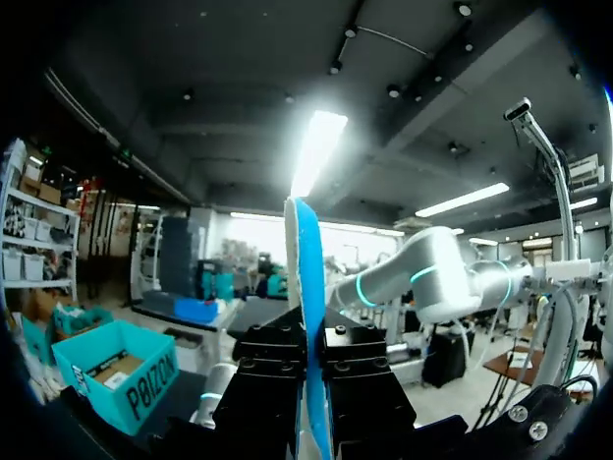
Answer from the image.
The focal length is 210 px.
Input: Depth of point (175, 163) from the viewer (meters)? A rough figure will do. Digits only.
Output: 3.7
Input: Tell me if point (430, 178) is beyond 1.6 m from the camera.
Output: yes
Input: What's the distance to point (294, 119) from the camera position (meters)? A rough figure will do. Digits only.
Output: 2.7
